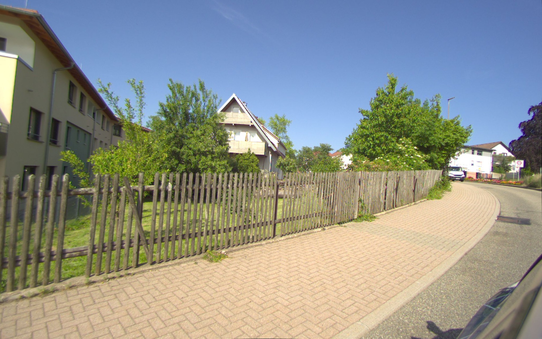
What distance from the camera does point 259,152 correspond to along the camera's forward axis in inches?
1251

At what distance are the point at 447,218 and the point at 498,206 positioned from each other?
4405 mm

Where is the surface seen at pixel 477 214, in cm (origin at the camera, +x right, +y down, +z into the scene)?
(657, 145, 875)

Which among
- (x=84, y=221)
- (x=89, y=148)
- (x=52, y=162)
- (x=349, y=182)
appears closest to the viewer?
(x=349, y=182)

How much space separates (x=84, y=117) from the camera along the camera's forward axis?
24.8 meters

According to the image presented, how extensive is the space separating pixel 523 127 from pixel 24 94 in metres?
78.7

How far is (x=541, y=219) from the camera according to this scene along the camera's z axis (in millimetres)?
8288

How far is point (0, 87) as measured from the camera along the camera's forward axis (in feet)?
39.8

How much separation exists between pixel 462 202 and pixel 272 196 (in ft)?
32.6

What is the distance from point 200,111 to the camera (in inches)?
698

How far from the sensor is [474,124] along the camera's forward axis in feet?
52.5

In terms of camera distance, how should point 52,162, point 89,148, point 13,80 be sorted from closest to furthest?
point 13,80, point 52,162, point 89,148

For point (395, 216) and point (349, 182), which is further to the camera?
point (395, 216)

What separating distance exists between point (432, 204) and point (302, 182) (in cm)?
734

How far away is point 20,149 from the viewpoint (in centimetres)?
1342

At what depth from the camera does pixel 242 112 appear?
35147 mm

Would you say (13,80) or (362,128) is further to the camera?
(362,128)

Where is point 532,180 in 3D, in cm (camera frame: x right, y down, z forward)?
(2249, 119, 2374)

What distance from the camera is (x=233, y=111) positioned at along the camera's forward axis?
37.6 meters

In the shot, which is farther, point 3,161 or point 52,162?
point 52,162

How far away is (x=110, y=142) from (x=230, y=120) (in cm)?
1777

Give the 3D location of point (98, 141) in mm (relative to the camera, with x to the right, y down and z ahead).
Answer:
(-19186, -2694, 31800)

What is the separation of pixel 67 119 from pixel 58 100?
2.37 meters
